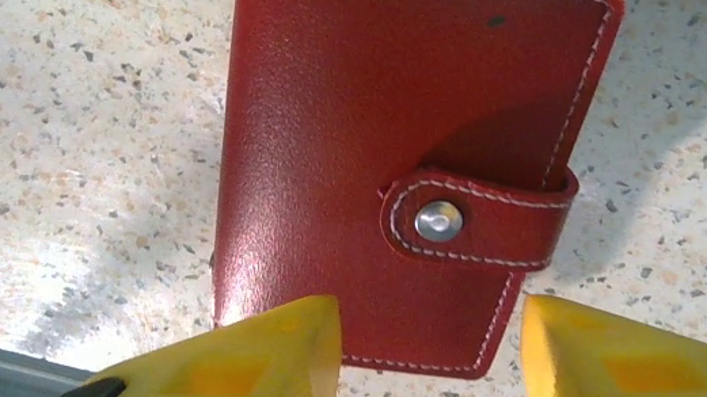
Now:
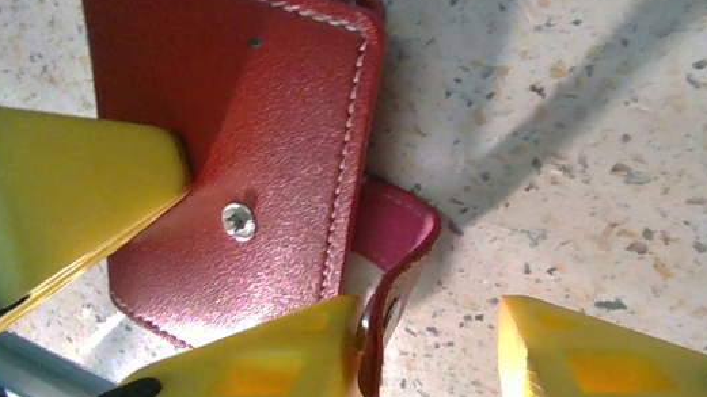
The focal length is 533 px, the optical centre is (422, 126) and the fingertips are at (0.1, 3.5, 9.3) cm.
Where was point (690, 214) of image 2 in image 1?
out of view
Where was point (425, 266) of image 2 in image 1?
[564, 236]
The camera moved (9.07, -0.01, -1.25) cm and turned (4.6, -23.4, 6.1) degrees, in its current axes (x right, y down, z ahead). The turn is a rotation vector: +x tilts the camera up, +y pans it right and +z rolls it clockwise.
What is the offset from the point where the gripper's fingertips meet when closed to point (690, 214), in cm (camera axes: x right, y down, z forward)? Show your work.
Match in image 1: out of view, so can't triangulate
Depth by eye ≈ 9.1 cm
Right of the camera = (x - centre x) × depth / focal length = (690 - 422) × 9.1 / 533 = 4.6 cm
Down from the camera = (y - centre y) × depth / focal length = (214 - 126) × 9.1 / 533 = 1.5 cm
From the fingertips = (right, down, depth) - fingertips = (4.6, 1.5, 9.1) - (0.1, 3.5, 9.3) = (4.5, -2.0, -0.2) cm
If I closed now, would that point be between the fingertips? maybe
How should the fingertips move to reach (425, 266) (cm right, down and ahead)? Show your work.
Match in image 1: (564, 236)
Lens distortion: small
Corrected for the turn = (564, 236) rotated by (-4.6, 23.4, -6.1) degrees = (868, 281)
Disparity in x = 868 - 425 = 443 px
Pixels from centre = 868 - 422 = 446 px
Depth = (focal length × move right - pixels from centre × move ahead) / disparity = (533 × 9.07 - 446 × (-1.25)) / 443 = (4834.31 - (-557.5)) / 443 = 5391.81 / 443 = 12.2 cm
Right of the camera = (x - centre x) × depth / focal length = (425 - 422) × 12.2 / 533 = 0.1 cm
Down from the camera = (y - centre y) × depth / focal length = (266 - 126) × 12.2 / 533 = 3.2 cm
From the fingertips = (right, down, depth) - fingertips = (0.1, 3.2, 12.2) - (0.1, 3.5, 9.3) = (0.0, -0.3, 2.9) cm
If I closed now, would that point be between the fingertips? no
